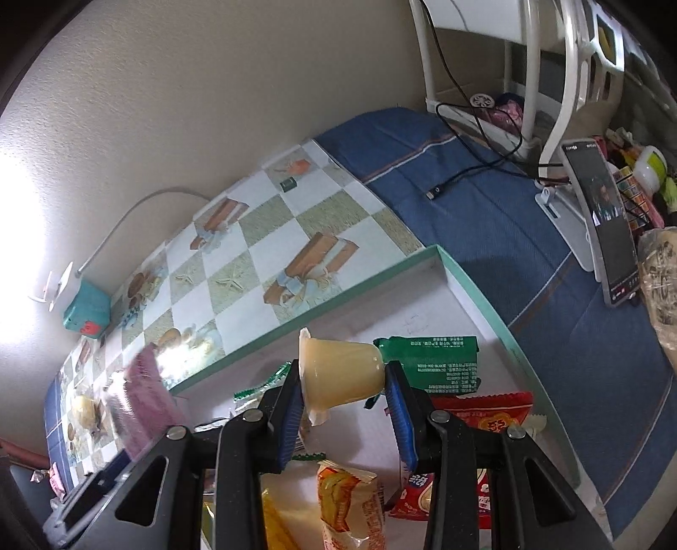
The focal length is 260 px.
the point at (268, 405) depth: 8.7 centimeters
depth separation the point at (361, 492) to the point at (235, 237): 18.8 centimeters
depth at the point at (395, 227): 25.0 centimeters
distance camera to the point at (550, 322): 17.3 centimeters
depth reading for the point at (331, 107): 34.7 centimeters
